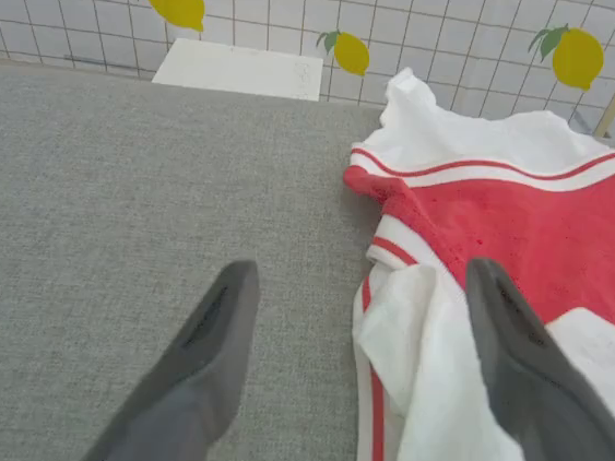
camera-to-spot at 152,50 distance (mm) ... 823
estimated 3D distance, the spot at 418,402 to the spot at 327,448 (mm) ... 35
camera depth of the spot at 282,231 (mm) ... 226
estimated depth of the spot at 418,402 (mm) ... 143
range delta the spot at 77,79 minus the spot at 327,448 (mm) ... 164
the spot at 77,79–the spot at 410,239 distance (mm) ... 237
depth margin the spot at 410,239 over the spot at 460,426 (mm) ... 51
